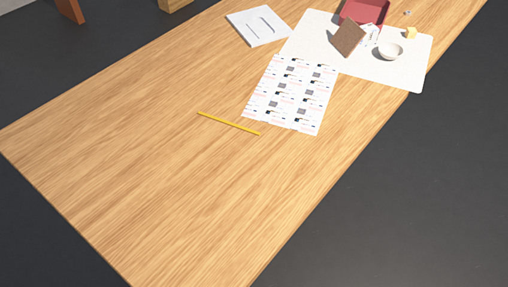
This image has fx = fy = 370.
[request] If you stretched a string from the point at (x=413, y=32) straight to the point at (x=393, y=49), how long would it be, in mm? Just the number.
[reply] 106
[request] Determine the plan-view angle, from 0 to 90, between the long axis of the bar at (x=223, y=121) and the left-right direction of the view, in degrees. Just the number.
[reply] 25
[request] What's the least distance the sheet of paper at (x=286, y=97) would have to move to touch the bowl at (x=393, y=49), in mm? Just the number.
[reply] 138
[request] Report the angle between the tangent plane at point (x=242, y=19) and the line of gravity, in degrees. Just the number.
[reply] 90
